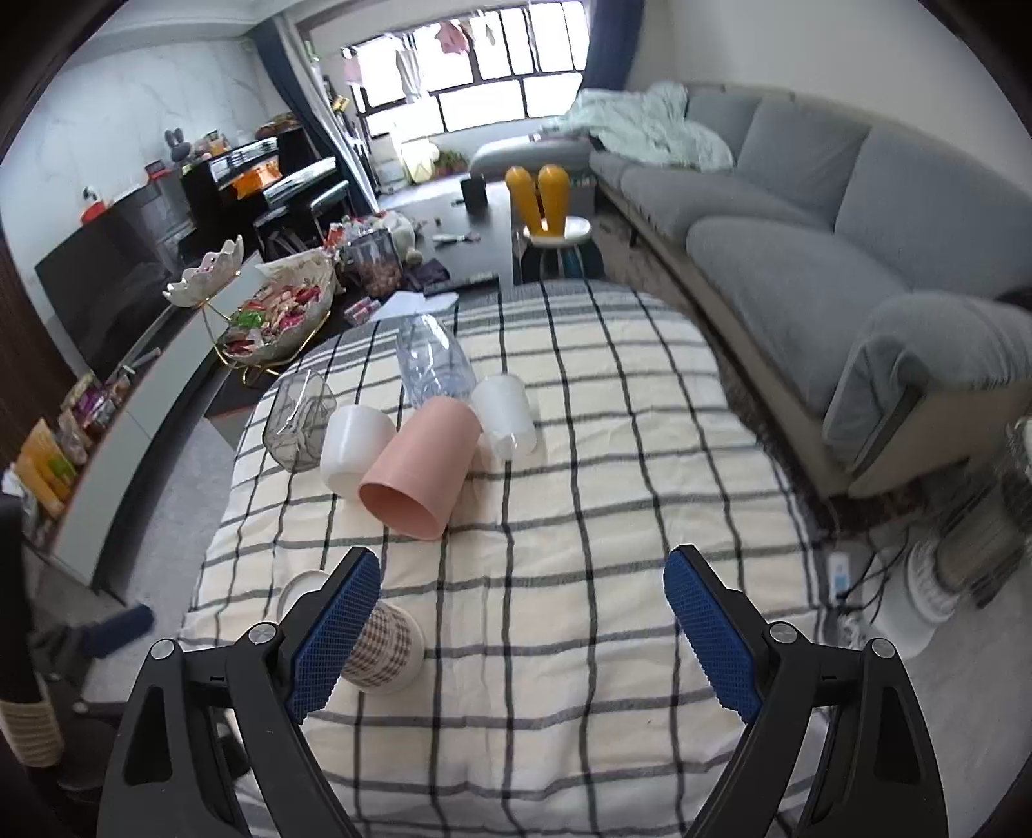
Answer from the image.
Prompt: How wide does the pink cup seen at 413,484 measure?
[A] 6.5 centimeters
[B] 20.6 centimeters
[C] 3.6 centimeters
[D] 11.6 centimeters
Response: A

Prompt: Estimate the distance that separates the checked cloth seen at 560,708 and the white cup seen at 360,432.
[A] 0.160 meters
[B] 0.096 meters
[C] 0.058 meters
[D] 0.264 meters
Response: D

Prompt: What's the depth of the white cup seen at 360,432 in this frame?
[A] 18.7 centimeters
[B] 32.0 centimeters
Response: B

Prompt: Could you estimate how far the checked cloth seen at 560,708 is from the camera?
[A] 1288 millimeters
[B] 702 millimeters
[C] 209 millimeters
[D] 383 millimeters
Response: C

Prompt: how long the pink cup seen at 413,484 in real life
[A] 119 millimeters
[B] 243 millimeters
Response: A

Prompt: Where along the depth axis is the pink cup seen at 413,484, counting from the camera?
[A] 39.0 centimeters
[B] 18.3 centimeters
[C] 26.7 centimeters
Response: C

